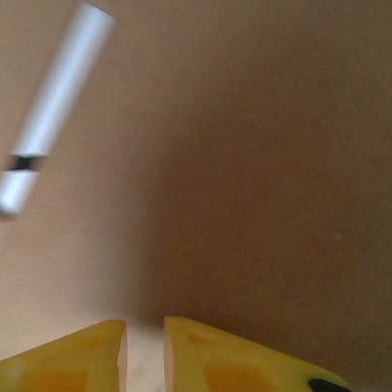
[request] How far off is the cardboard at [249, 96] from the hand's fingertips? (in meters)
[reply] 0.059 metres.
